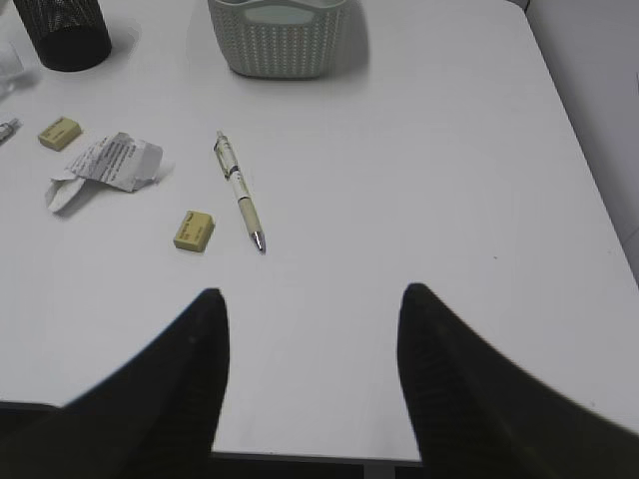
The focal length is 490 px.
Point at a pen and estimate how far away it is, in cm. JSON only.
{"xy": [240, 189], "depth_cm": 43.2}
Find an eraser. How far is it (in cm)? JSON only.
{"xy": [194, 229], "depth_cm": 40.0}
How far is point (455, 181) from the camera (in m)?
0.462
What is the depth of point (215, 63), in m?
0.556
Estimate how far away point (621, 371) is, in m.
0.354
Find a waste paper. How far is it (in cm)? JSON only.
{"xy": [105, 164], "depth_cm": 41.8}
